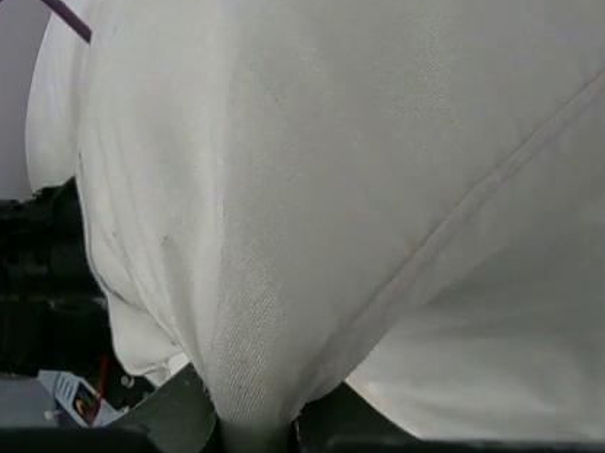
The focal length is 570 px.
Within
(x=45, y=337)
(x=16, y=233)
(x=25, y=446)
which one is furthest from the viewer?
(x=45, y=337)

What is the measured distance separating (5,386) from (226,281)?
73.2 centimetres

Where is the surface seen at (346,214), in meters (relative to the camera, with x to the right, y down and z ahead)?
(0.008, -0.002, 0.105)

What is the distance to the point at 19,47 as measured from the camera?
74.9 cm

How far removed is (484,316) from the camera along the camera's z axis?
30.0cm

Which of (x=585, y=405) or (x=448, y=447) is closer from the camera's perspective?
(x=448, y=447)

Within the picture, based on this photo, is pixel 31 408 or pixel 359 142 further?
pixel 31 408

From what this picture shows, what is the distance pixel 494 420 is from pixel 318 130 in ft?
0.80

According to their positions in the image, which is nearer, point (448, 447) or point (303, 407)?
point (448, 447)

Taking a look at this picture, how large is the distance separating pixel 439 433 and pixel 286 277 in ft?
0.80

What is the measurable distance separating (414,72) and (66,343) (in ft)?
1.67

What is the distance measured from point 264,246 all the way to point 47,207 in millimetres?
230

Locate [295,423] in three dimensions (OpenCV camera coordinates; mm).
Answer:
(-1, 27, 79)

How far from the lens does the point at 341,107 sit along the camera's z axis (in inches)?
4.37

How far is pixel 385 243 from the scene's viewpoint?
0.10 meters

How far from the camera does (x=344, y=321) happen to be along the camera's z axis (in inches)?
3.91

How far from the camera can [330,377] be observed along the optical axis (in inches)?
3.96

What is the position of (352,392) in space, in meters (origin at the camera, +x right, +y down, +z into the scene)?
(0.008, 0.027, 0.093)

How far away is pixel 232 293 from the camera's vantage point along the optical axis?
99 millimetres

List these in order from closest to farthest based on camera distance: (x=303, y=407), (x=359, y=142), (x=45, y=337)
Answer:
(x=303, y=407) < (x=359, y=142) < (x=45, y=337)

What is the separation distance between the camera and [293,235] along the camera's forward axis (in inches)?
4.05

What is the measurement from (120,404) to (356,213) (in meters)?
0.49

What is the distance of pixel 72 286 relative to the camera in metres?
0.30
